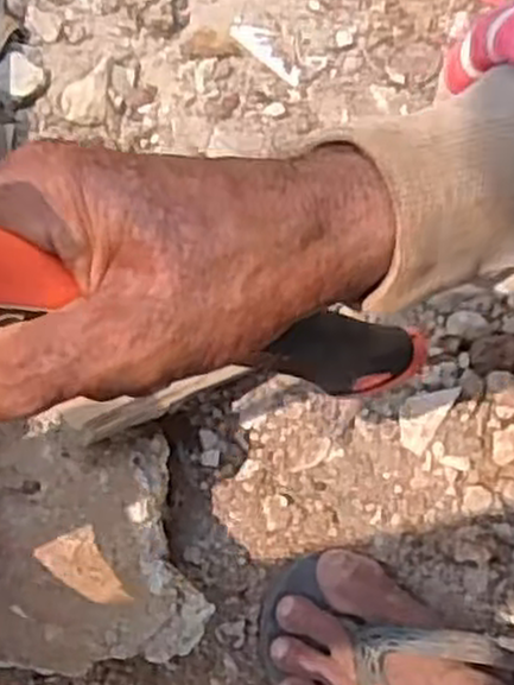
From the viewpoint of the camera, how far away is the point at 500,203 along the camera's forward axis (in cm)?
27.0

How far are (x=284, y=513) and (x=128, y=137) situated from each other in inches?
10.26

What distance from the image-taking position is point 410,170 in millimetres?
258

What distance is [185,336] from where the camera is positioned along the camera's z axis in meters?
0.238

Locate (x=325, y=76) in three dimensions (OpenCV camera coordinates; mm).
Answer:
(42, -172, 624)

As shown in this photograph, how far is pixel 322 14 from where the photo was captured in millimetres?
643

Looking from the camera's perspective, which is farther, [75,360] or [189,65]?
[189,65]

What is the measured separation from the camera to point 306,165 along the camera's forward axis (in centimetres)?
26.1

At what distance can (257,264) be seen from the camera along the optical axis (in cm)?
24.2

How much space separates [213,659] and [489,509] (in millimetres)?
188

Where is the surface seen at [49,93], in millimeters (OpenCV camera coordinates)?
(-141, -166, 613)

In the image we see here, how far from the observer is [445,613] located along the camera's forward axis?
54.4 cm

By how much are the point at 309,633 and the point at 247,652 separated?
4.0 centimetres

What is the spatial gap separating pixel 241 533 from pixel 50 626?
0.138 metres

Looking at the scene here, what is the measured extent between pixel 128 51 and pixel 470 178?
0.414 metres

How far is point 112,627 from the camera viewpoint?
45.7cm

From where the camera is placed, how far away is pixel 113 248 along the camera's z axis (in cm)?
23.6

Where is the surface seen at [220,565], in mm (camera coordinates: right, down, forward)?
(-23, 136, 544)
